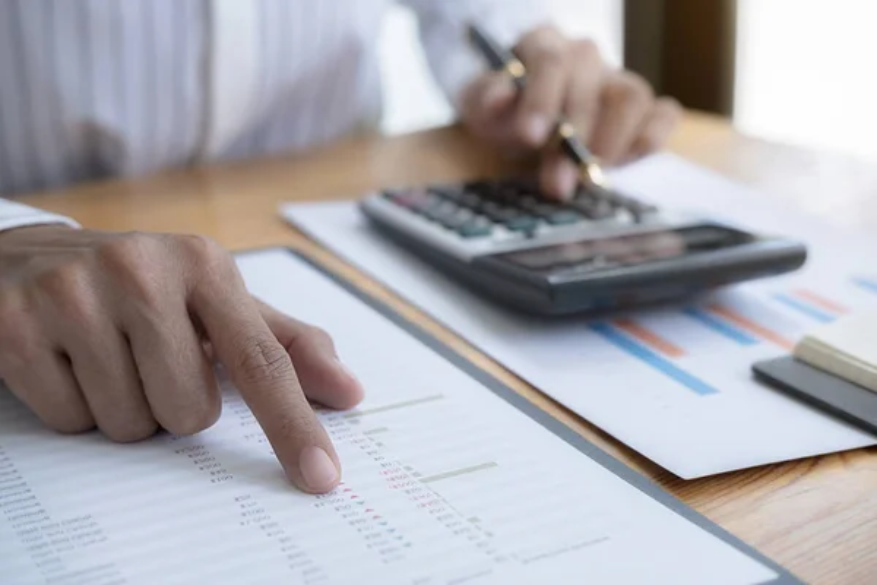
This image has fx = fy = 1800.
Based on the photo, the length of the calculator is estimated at 18.3 centimeters.
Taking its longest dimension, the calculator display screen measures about 10.5 centimeters.
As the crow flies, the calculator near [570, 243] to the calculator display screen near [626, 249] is 2.5 centimeters.
